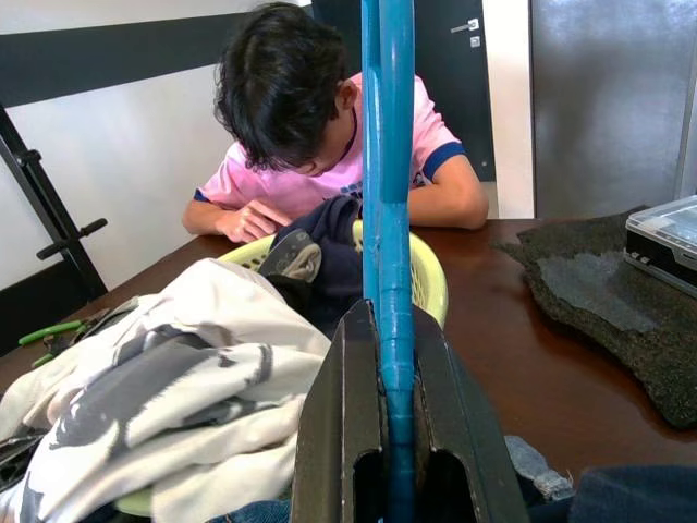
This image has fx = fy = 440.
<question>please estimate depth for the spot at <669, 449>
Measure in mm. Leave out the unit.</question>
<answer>272</answer>
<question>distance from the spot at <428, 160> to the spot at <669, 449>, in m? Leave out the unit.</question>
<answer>0.504</answer>
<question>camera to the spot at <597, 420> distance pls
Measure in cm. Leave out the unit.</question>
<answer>30.0</answer>
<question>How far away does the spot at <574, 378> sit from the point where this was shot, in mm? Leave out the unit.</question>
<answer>336</answer>
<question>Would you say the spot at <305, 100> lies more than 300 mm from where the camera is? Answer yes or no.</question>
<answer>yes</answer>
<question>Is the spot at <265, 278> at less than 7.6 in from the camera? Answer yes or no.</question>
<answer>no</answer>
